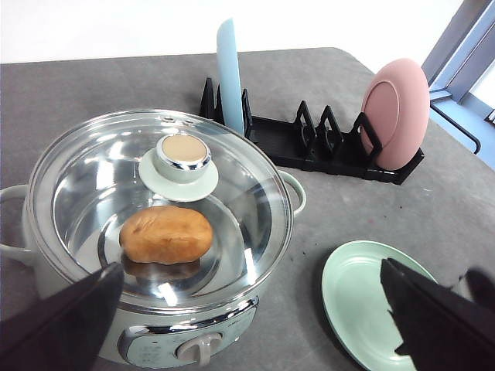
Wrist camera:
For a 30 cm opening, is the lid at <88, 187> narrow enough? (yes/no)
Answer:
Yes
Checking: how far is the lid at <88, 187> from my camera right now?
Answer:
37.7 cm
